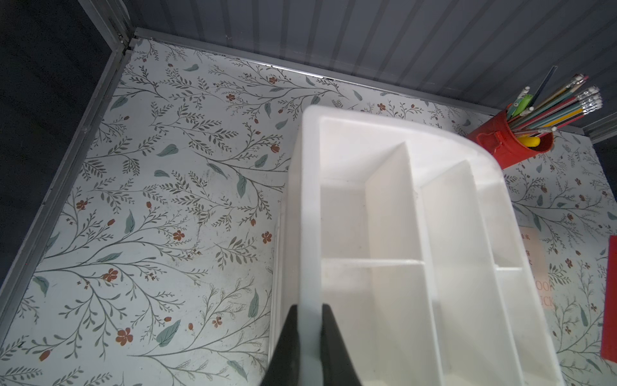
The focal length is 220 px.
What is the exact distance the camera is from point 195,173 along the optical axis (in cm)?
35.2

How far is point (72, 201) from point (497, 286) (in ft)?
1.601

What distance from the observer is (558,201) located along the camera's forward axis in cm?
48.6

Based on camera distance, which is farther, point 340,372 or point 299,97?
point 299,97

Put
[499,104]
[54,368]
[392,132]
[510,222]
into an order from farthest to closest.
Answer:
[499,104], [54,368], [510,222], [392,132]

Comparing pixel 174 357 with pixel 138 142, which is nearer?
pixel 174 357

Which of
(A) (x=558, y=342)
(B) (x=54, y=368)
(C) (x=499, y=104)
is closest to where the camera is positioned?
(B) (x=54, y=368)

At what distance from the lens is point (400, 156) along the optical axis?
14.9cm

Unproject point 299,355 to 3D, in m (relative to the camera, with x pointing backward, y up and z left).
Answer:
(-0.078, -0.055, 0.003)

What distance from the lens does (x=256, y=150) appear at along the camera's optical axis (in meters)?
0.385

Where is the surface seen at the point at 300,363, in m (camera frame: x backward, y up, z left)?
(-0.077, -0.057, 0.003)

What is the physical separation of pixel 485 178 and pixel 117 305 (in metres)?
0.428

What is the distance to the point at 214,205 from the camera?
34.2 cm

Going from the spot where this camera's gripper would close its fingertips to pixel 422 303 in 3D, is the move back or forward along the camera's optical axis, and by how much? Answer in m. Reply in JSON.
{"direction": "forward", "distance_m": 0.035}

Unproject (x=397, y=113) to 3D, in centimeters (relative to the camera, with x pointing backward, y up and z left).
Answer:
(-47.6, 16.4, -19.7)

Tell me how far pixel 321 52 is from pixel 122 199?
1.469 feet

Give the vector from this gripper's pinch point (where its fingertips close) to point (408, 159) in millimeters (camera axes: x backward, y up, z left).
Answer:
(-48, 71, -67)

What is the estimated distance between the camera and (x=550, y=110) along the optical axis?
34.5 centimetres

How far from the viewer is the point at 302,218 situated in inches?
3.64

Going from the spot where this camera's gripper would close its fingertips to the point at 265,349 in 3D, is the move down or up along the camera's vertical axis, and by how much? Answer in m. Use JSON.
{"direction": "down", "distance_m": 0.151}

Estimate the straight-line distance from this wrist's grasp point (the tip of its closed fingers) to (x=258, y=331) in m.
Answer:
0.254

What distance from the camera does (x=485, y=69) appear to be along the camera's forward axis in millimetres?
479

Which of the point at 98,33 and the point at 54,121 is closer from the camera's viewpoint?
the point at 54,121

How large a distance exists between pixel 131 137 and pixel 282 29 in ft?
1.089

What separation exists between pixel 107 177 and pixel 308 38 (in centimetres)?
42.4

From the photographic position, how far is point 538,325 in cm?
14.1

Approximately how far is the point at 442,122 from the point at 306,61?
1.103 feet
